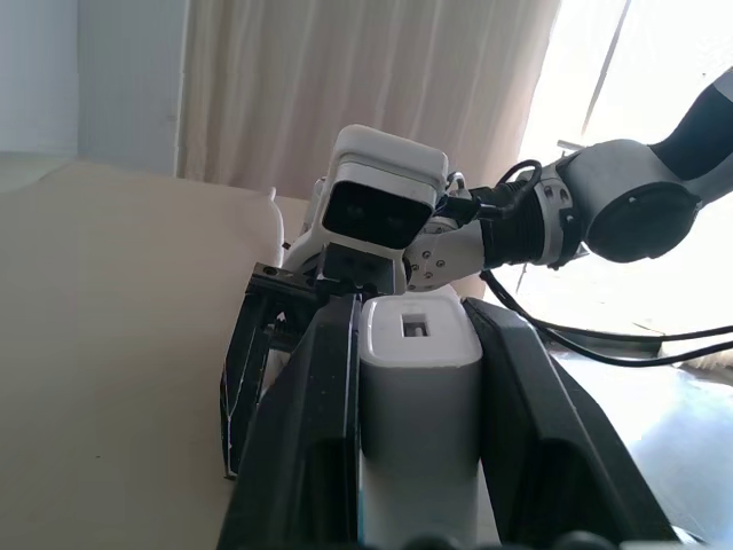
1. Give me the direct distance from the spot at pixel (637,181) to the white charger @ (420,395).
(a) 258 mm (b) 145 mm (c) 81 mm
(a)
2. Give me the direct distance from the spot at pixel (458,501) to the spot at pixel (473,465).
7 mm
3. Give me the direct distance from the spot at pixel (454,464) to the spot at pixel (422,464).
6 mm
4. Give me the direct distance from the spot at pixel (239,147) to the spot at pixel (381,220).
(a) 532 mm (b) 244 mm (c) 1160 mm
(c)
5. I want the one farther from the camera, the spot at pixel (458,501) or the spot at pixel (239,147).
(a) the spot at pixel (458,501) (b) the spot at pixel (239,147)
(b)
6. Is the white charger @ (420,395) in front of the spot at pixel (637,181), as seen from the camera?
(a) No (b) Yes
(b)
7. Find out if the spot at pixel (381,220) is farther than 300 mm from the camera
(a) Yes (b) No
(b)
